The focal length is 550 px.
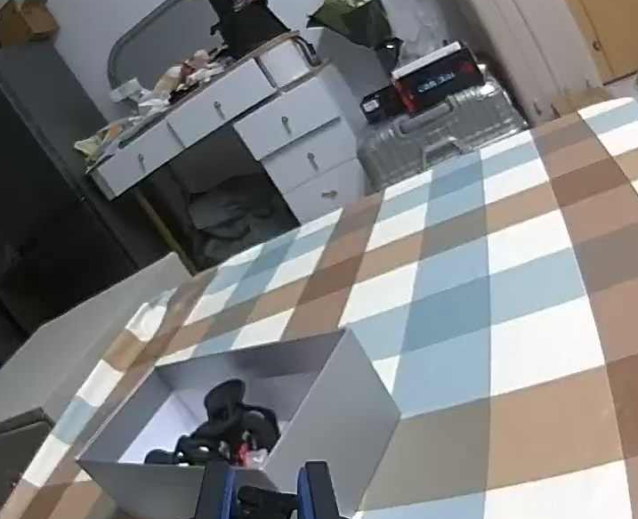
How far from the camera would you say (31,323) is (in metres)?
2.48

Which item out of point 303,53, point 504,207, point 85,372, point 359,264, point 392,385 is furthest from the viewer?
point 303,53

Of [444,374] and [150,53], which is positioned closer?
[444,374]

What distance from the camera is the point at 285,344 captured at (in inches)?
12.16

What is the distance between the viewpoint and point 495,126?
1453mm

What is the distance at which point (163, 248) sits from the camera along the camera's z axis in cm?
229.0

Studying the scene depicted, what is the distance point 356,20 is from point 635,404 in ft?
6.08

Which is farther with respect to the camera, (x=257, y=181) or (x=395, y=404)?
(x=257, y=181)

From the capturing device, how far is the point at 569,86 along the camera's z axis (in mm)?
1529

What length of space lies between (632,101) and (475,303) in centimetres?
34.6

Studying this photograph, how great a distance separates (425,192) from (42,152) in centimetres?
185.4

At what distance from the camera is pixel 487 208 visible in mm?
475

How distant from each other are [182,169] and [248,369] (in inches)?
84.78

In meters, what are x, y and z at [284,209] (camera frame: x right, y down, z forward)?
(-0.133, -0.194, 2.132)

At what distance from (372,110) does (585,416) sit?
4.980 ft

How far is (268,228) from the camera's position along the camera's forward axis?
2140 millimetres

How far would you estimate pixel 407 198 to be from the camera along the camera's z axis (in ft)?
2.00

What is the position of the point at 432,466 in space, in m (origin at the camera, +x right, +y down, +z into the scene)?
(0.057, 0.099, 0.252)

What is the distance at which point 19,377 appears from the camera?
2.381ft

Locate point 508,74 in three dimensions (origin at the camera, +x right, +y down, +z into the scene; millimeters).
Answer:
(586, -581, 1561)

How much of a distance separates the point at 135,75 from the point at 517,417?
2305 millimetres

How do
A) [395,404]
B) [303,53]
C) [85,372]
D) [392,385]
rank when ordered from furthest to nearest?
1. [303,53]
2. [85,372]
3. [392,385]
4. [395,404]
